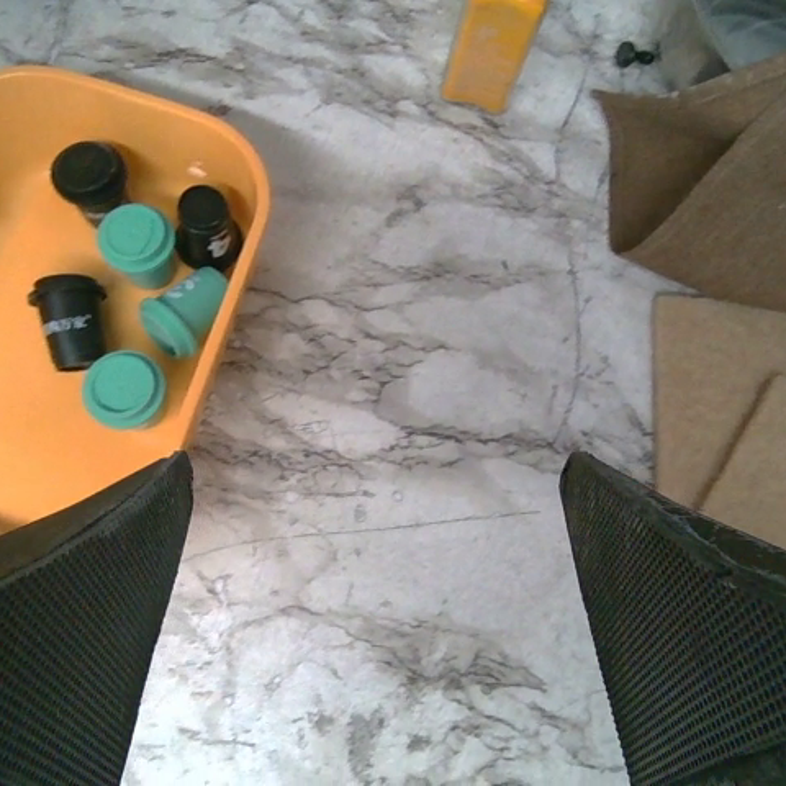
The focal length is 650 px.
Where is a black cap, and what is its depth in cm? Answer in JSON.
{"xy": [90, 167], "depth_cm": 31.4}
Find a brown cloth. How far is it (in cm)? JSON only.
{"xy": [760, 192], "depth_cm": 33.2}
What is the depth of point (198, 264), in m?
0.338
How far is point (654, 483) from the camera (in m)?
0.350
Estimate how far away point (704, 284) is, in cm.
36.4
